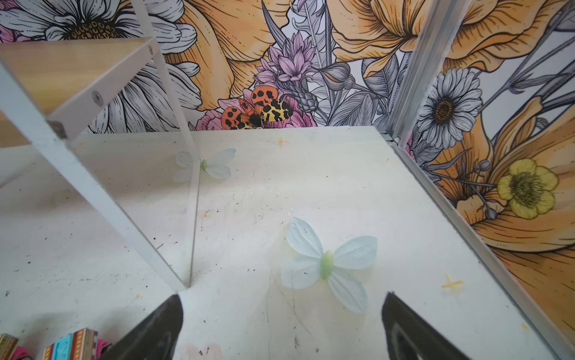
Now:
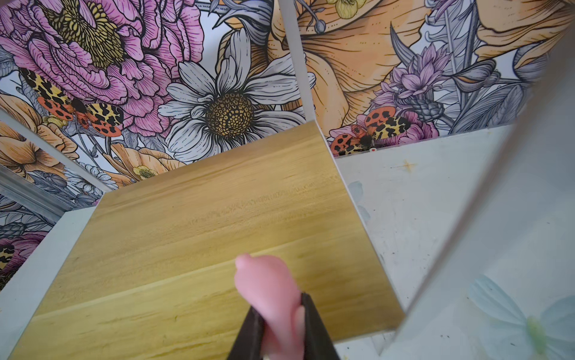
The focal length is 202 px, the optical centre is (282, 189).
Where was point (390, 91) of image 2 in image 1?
[270, 70]
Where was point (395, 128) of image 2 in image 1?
[280, 112]
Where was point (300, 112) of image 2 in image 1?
[184, 70]
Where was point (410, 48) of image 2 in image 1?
[281, 29]
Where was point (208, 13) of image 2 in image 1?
out of view
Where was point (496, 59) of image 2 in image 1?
[349, 64]
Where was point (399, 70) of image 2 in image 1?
[275, 50]
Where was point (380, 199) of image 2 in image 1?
[246, 163]
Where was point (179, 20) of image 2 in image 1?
out of view
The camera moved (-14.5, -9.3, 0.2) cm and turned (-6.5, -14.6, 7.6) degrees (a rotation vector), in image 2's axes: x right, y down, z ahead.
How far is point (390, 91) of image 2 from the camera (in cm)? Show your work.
Same point in image 1: (270, 70)
Lens distortion: small, but non-square pixels can throw off triangulation
Estimated depth ≈ 34.5 cm
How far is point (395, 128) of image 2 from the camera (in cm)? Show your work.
Same point in image 1: (280, 112)
Lens distortion: small
Without the rotation = (280, 112) rotated by (6.5, 14.6, -7.6) degrees = (321, 80)
Disparity in x = 321 - 395 = -74 px
Pixels from centre = 321 - 282 = 39 px
Depth = (focal length · move right - pixels from centre · move ahead) / disparity = (202 · (-14.5) - 39 · 0.2) / (-74) = (-2929 - 7.8) / (-74) = -2936.8 / (-74) = 39.7 cm
